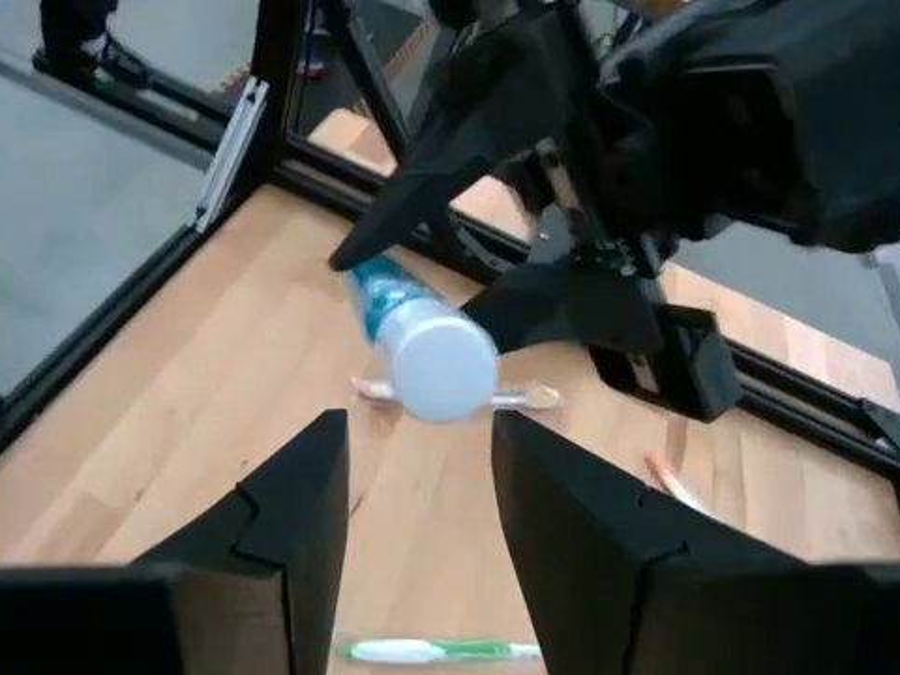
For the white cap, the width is 2.2 centimetres.
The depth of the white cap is 12.1 centimetres.
